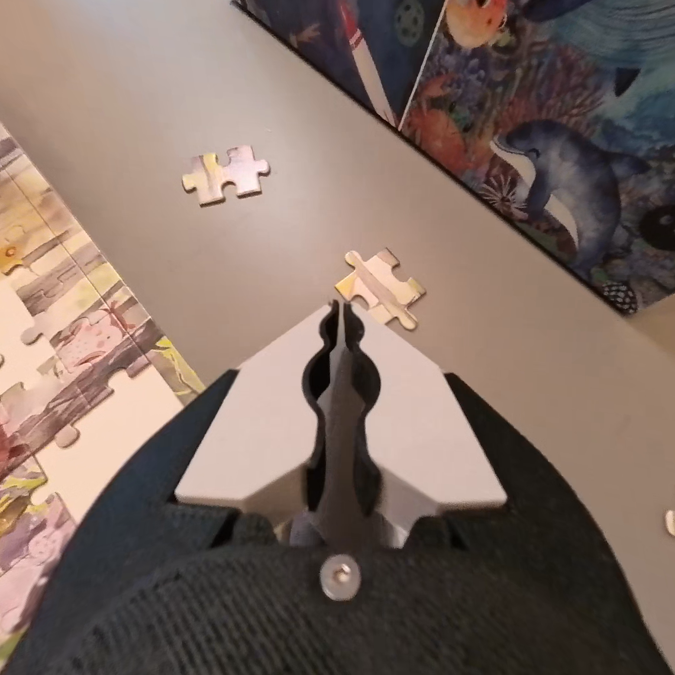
Prompt: Could you check which is nearer to the camera, pixel (434, 391) or pixel (331, 30)?
Response: Of pixel (434, 391) and pixel (331, 30), the one in front from the camera's view is pixel (434, 391).

Prompt: Estimate depth: pixel (273, 247).
Response: Looking through the camera, pixel (273, 247) is about 0.182 m away.

Prompt: What distance separates pixel (246, 508) from the camera?
Response: The image puts pixel (246, 508) at a depth of 0.064 m.

Prompt: Give me the depth of pixel (238, 30).
Response: Pixel (238, 30) sits 0.218 m from the camera.

Prompt: Which is the far one, pixel (343, 445) or pixel (125, 268)?
Response: Out of pixel (343, 445) and pixel (125, 268), the one further from the camera is pixel (125, 268).

Prompt: Distance from pixel (246, 508) to pixel (331, 30)?
Response: The distance of pixel (331, 30) from pixel (246, 508) is about 0.230 m.

Prompt: What distance is there between pixel (125, 268) and pixel (343, 445)?
Response: Going straight from pixel (125, 268) to pixel (343, 445) covers 0.142 m.

Prompt: What's the 3D distance pixel (238, 30) to pixel (273, 247)?
Response: The direct distance between pixel (238, 30) and pixel (273, 247) works out to 0.152 m.

